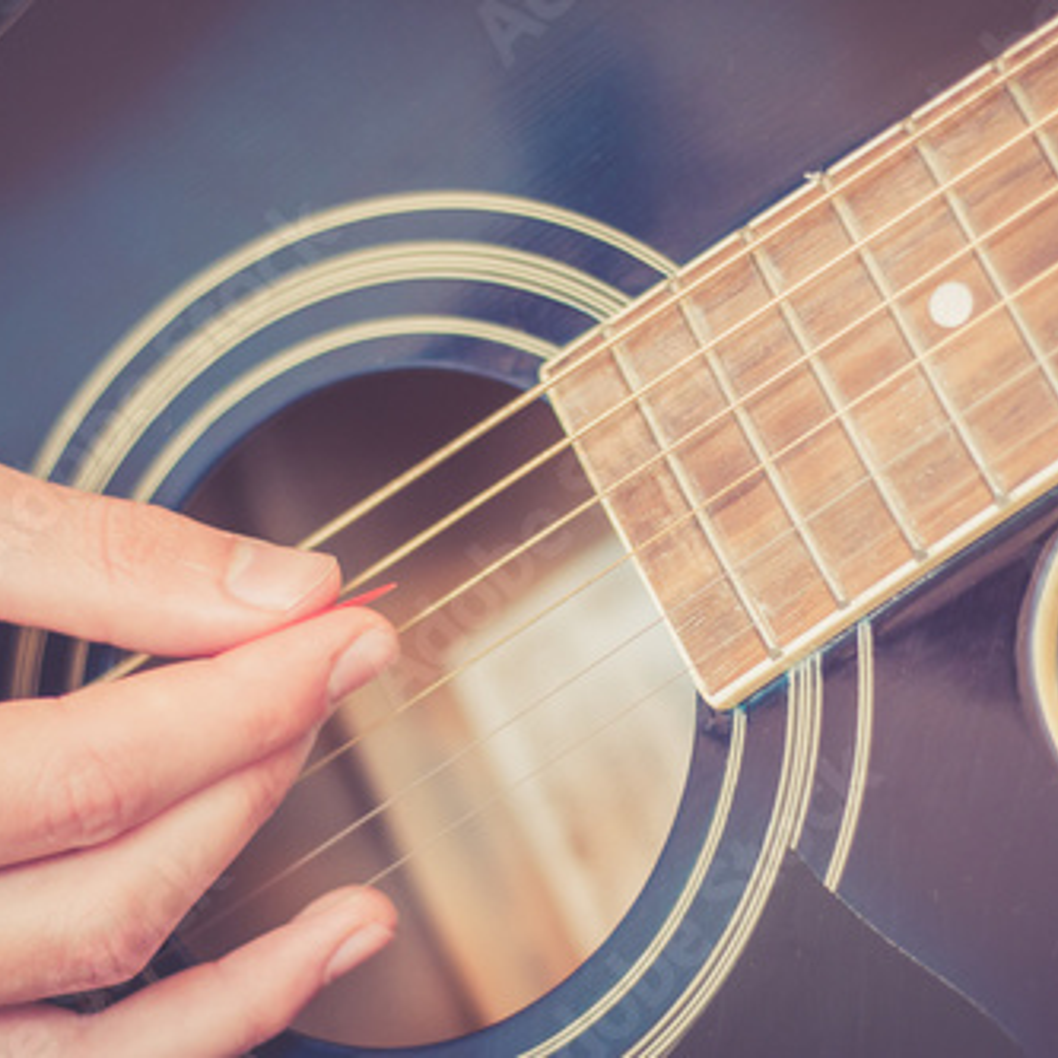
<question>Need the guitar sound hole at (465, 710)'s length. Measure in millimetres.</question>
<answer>100 mm.</answer>
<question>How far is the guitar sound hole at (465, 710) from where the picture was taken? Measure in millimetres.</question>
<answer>211 mm.</answer>
